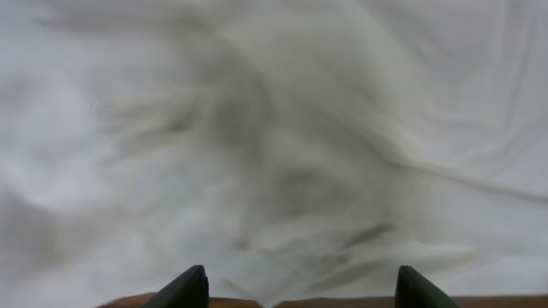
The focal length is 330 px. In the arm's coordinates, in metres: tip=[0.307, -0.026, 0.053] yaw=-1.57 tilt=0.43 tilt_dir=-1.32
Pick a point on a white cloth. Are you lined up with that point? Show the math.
White cloth: at (302, 134)
Where the gripper would land: (243, 190)
Offset right in the picture: about 0.029 m
Offset up in the picture: about 0.024 m
Picture right, in the arm's axes = (cos(yaw), sin(yaw)) = (cos(-1.57), sin(-1.57)) = (0.001, -1.000)
Picture up, in the arm's axes = (-sin(yaw), cos(yaw)) = (1.000, 0.001)
Move = offset right * picture right + offset up * picture up = 0.029 * (0.001, -1.000) + 0.024 * (1.000, 0.001) = (0.024, -0.029) m
Goal = tip + move = (0.307, -0.026) + (0.024, -0.029) = (0.331, -0.055) m
Length of the move = sqrt(0.024^2 + (-0.029)^2) = 0.038 m
Lined up (within 0.02 m)? 0.038 >= 0.02, so no
